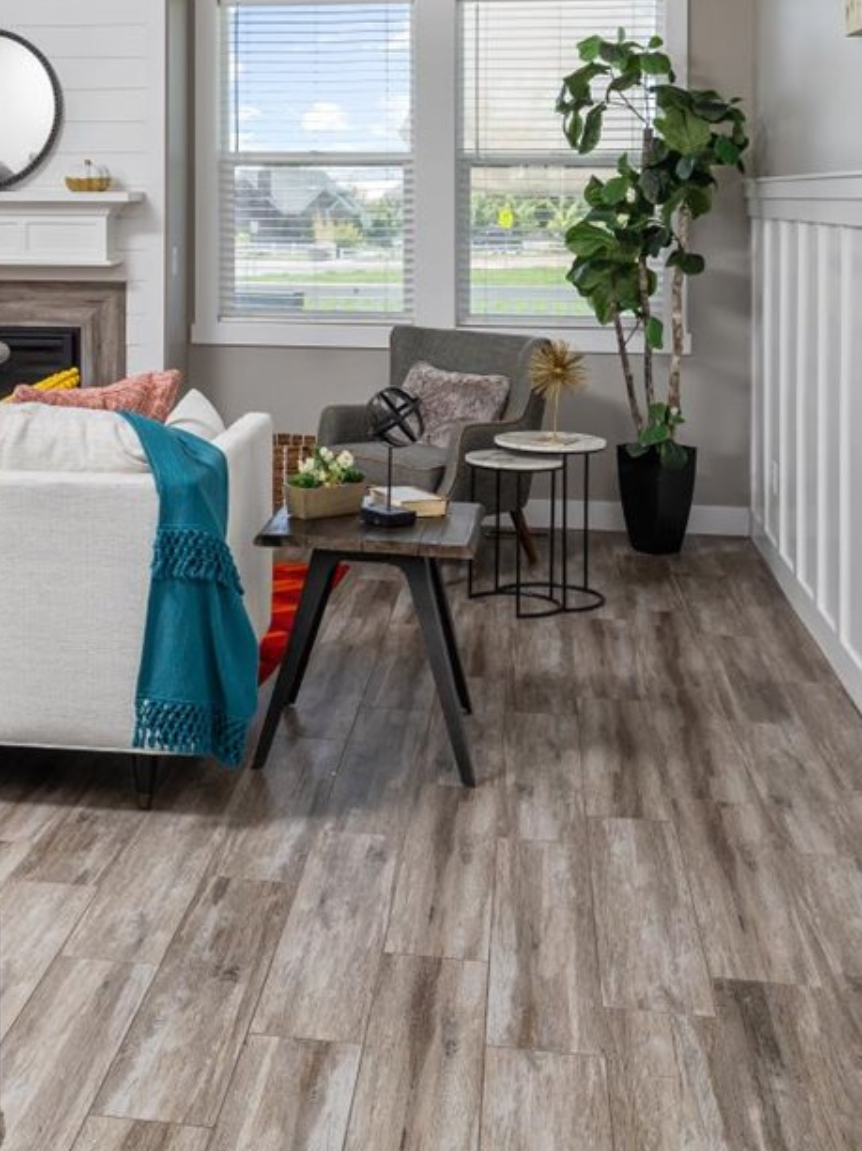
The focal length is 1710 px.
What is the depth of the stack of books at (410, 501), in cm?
406.2
